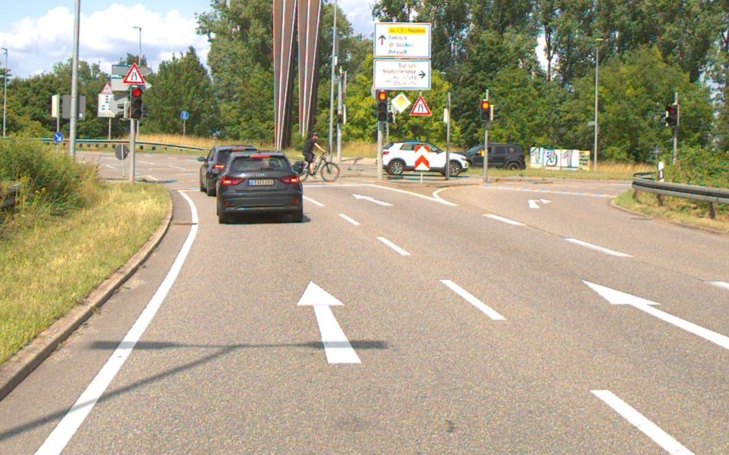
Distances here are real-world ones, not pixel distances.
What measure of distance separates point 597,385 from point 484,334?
2.03 m

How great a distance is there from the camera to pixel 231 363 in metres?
8.01

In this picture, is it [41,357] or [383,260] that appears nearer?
[41,357]

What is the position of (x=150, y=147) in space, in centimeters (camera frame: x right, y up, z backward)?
(-1442, 513, -7487)

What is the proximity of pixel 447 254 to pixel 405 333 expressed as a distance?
22.4 feet

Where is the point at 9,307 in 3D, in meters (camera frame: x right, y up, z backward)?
(-2.88, -0.62, -9.07)

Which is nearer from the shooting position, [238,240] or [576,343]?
[576,343]

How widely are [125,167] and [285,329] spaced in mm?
36332

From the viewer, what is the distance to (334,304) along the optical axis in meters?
11.0

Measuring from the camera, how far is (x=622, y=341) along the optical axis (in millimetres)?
9144

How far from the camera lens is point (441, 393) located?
718 centimetres

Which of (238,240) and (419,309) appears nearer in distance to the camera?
(419,309)

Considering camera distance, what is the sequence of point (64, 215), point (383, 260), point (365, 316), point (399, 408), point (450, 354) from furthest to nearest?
point (64, 215)
point (383, 260)
point (365, 316)
point (450, 354)
point (399, 408)

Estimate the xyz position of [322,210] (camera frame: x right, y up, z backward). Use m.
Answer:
(-0.98, 0.38, -26.08)

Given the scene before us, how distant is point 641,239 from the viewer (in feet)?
64.4

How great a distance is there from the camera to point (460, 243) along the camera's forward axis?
58.7 feet

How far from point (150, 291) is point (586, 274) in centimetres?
530

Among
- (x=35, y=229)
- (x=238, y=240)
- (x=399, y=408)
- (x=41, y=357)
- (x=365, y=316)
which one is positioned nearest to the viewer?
(x=399, y=408)

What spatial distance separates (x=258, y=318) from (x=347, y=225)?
1124cm

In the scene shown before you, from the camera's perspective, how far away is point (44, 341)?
835 cm

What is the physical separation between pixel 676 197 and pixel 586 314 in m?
20.1

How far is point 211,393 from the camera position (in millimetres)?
6969

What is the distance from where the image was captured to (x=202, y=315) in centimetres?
1039
